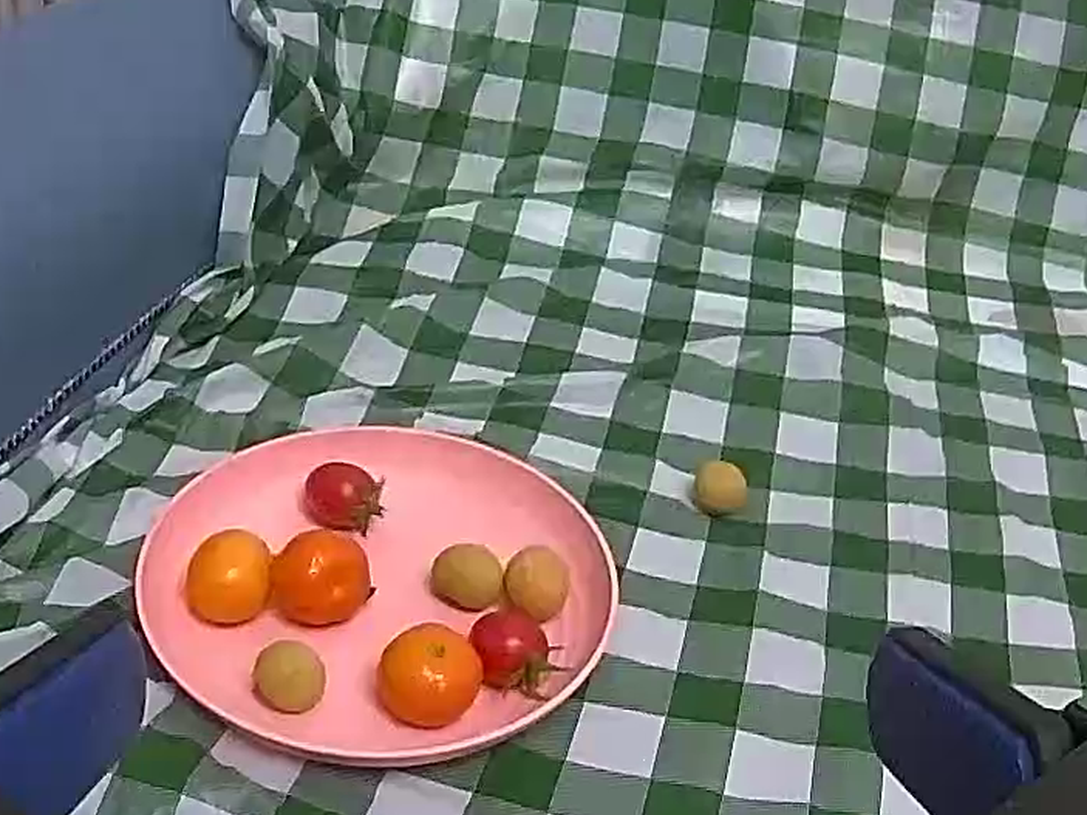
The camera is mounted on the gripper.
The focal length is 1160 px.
<question>Is the pink plate at column 447, row 487 too big across to fit between gripper fingers set to 100 mm?</question>
<answer>yes</answer>
<question>In the camera image, is the pink plate at column 447, row 487 up or down from the orange fruit at column 430, row 676?</question>
<answer>up</answer>
<question>where is the pink plate at column 447, row 487 relative to the yellow fruit at column 534, row 579 in camera left/right, up/down, forward/back terms? In millimeters, please.</question>
<answer>left 40 mm, up 32 mm, forward 65 mm</answer>
